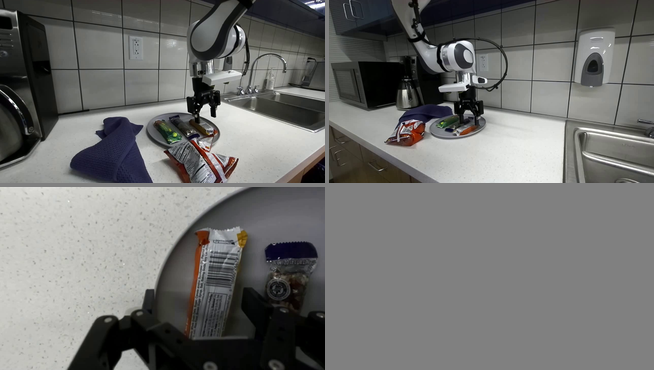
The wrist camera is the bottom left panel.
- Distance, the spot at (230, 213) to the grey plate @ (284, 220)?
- Around 50 millimetres.
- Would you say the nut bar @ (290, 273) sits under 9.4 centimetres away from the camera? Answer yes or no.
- No.
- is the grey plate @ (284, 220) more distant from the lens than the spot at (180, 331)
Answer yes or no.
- Yes.
